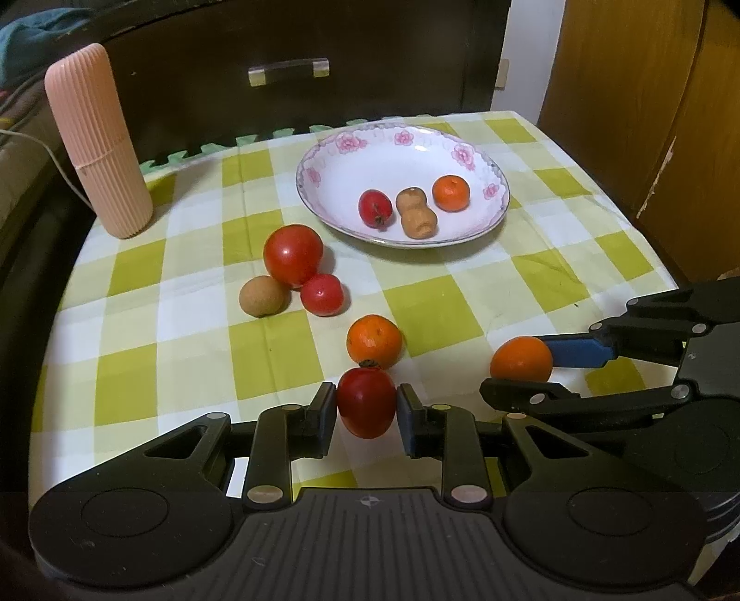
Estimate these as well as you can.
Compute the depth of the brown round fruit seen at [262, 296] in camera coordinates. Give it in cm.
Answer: 21.7 cm
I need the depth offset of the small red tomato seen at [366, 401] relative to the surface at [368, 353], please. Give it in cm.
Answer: -5.8 cm
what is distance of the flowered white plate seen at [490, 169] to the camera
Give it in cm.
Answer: 29.1 cm
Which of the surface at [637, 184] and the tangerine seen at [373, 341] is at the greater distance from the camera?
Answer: The surface at [637, 184]
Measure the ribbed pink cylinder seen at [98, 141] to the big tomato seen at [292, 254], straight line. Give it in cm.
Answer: 19.6 cm
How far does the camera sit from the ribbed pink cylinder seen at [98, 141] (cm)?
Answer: 18.7 cm
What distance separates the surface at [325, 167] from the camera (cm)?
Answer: 30.2 cm
